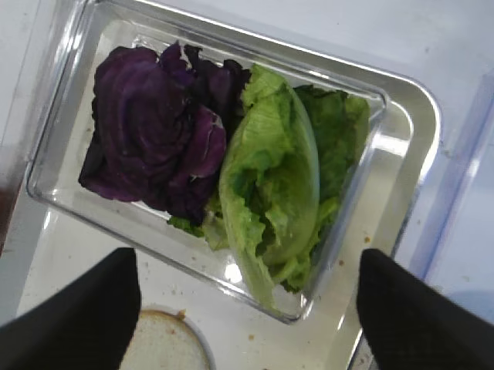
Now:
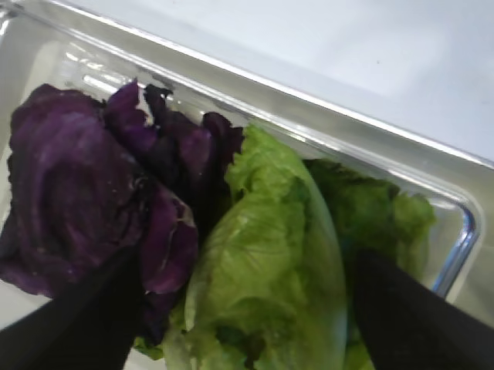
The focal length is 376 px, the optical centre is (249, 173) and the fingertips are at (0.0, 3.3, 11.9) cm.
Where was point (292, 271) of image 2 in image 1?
[284, 136]
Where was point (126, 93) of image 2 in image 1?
[173, 49]
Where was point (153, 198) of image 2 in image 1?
[196, 112]
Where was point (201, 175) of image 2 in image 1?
[225, 99]
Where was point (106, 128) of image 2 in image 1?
[163, 70]
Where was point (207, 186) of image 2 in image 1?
[228, 107]
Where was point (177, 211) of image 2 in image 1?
[212, 118]
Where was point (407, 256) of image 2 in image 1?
[353, 130]
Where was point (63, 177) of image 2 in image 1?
[137, 103]
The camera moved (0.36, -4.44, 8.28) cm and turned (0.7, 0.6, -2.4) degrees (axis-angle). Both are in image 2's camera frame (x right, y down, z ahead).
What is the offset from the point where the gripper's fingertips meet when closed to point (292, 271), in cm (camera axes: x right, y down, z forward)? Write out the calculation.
In image 1: (284, 136)
Lens distortion: small
Without the rotation = (284, 136) rotated by (-0.7, -0.6, 2.4) degrees = (281, 142)
Parallax in y = 142 - 271 = -129 px
Pixels from centre = 142 - 173 = -31 px
Depth = (focal length × move down - pixels from centre × move ahead) / parallax = (376 × (-4.44) - (-31) × 8.28) / (-129) = (-1669.44 - (-256.68)) / (-129) = -1412.76 / (-129) = 11.0 cm
Right of the camera = (x - centre x) × depth / focal length = (292 - 249) × 11.0 / 376 = 1.3 cm
Down from the camera = (y - centre y) × depth / focal length = (271 - 173) × 11.0 / 376 = 2.9 cm
Offset = (right, down, depth) - fingertips = (1.3, 2.9, 11.0) - (0.0, 3.3, 11.9) = (1.3, -0.4, -0.9) cm
Is that point where the fingertips would close? yes
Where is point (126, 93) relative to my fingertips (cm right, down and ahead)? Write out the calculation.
In image 1: (173, 49)
Lens distortion: small
Without the rotation = (173, 49) rotated by (-0.7, -0.6, 2.4) degrees = (174, 51)
Parallax in x = 174 - 126 = 48 px
Pixels from centre = 174 - 249 = -75 px
Depth = (focal length × move right - pixels from centre × move ahead) / parallax = (376 × 0.36 - (-75) × 8.28) / 48 = (135.36 - (-621)) / 48 = 756.36 / 48 = 15.8 cm
Right of the camera = (x - centre x) × depth / focal length = (126 - 249) × 15.8 / 376 = -5.2 cm
Down from the camera = (y - centre y) × depth / focal length = (93 - 173) × 15.8 / 376 = -3.4 cm
Offset = (right, down, depth) - fingertips = (-5.2, -3.4, 15.8) - (0.0, 3.3, 11.9) = (-5.2, -6.7, 3.9) cm
Is that point where the fingertips would close? no
